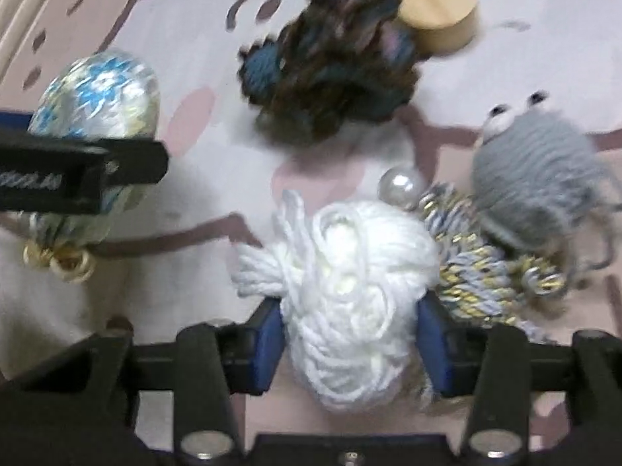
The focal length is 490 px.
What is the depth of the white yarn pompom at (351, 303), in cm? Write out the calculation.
Real span ≈ 5.2 cm
Endpoints: (239, 264), (414, 326)
Span in pixels = √((414 - 239)² + (326 - 264)²) = 186 px
Depth = focal length × real span / span in pixels = 490 × 5.2 / 186 = 13.7 cm
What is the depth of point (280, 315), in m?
0.124
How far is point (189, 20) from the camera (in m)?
0.320
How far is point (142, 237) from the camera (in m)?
0.256
